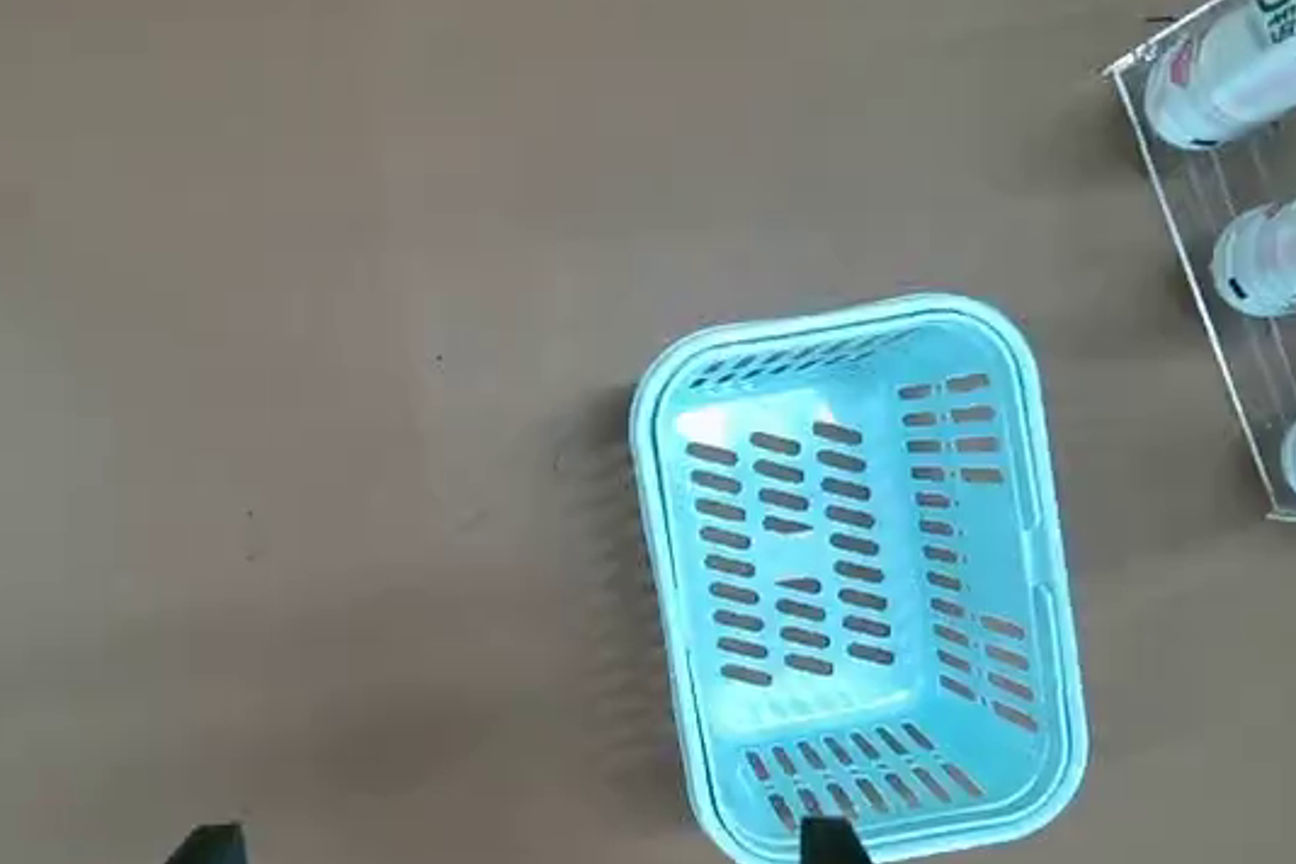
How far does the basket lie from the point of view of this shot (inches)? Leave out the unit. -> 23.6
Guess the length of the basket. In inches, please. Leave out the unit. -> 11.0
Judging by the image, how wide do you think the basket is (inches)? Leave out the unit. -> 7.8
